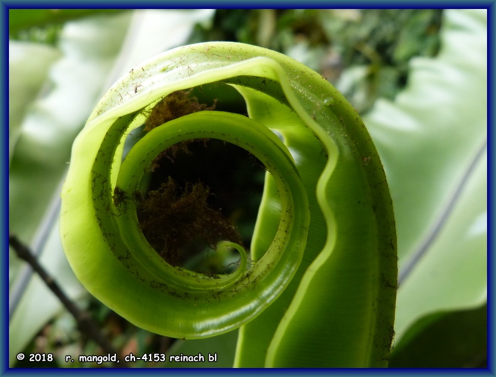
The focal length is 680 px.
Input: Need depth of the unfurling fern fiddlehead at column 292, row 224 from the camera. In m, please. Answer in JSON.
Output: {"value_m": 0.134}
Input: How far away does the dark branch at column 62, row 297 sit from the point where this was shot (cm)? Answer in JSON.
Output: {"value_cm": 19.3}
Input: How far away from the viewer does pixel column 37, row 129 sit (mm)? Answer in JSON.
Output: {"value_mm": 225}
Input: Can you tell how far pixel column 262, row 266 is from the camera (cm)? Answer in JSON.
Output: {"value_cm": 13.6}
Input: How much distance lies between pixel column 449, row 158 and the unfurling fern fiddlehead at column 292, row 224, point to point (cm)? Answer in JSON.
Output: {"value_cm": 9.1}
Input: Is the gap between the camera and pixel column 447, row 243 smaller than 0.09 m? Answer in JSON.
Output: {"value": false}
